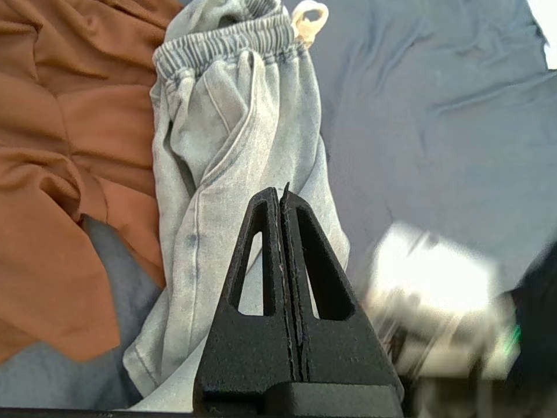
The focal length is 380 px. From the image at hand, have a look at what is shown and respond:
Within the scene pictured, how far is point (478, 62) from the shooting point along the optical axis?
0.872 meters

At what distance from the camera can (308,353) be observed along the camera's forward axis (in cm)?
7.5

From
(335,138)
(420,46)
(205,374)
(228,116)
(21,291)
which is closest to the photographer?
(205,374)

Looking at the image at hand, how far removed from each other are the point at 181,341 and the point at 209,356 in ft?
0.952

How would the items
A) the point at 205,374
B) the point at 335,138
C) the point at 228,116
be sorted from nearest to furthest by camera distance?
the point at 205,374 → the point at 228,116 → the point at 335,138

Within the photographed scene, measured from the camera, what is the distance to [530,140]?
0.925m

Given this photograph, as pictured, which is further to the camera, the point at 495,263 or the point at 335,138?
the point at 495,263

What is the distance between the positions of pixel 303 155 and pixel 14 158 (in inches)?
10.93

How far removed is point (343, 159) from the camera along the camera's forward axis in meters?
0.561

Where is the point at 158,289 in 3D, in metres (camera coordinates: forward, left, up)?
(0.373, 0.122, -0.081)

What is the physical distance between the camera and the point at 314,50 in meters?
0.566

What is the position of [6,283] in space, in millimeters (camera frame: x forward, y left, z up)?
(272, 209, -57)

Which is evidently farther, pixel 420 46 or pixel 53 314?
pixel 420 46

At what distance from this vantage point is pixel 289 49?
1.411 ft

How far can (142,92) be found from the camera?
0.387 meters

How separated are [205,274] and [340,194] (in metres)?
0.265

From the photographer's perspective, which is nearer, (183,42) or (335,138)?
(183,42)

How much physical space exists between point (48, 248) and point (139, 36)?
230 millimetres

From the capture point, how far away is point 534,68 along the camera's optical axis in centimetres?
101.1

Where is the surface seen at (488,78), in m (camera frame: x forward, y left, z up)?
(0.874, -0.457, 0.285)

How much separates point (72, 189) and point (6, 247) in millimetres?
69

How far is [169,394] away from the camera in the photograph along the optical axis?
319 millimetres

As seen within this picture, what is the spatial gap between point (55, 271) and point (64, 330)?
4.9cm
